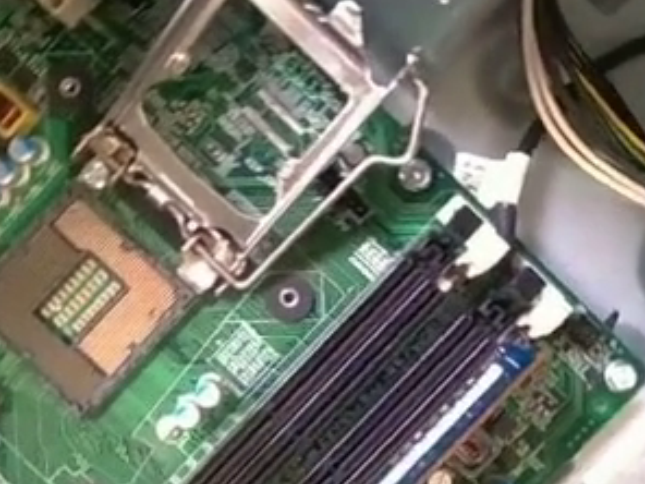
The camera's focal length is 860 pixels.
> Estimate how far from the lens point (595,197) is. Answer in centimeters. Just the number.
22.6
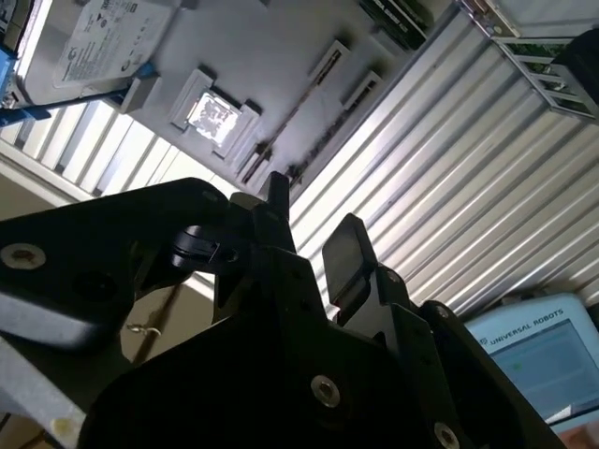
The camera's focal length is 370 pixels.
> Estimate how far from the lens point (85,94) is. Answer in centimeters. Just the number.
24.3
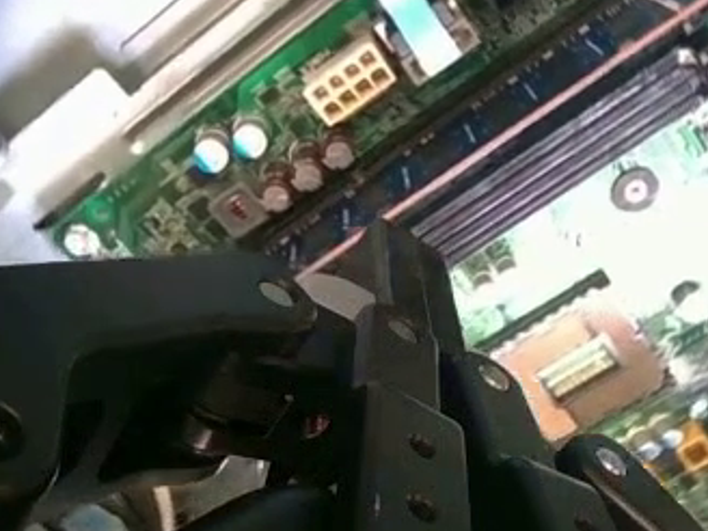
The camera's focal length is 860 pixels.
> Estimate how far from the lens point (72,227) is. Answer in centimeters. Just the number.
21.2
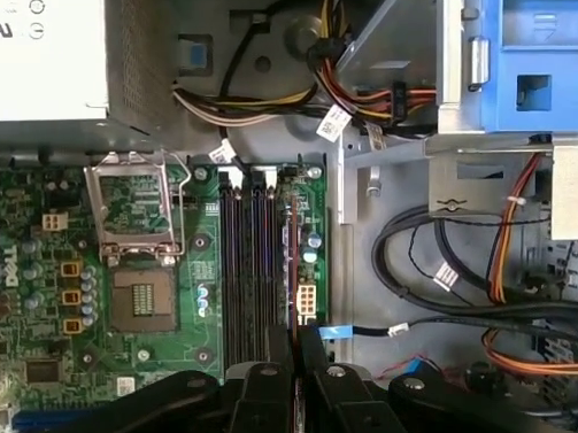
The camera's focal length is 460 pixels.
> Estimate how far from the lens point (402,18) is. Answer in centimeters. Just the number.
16.7
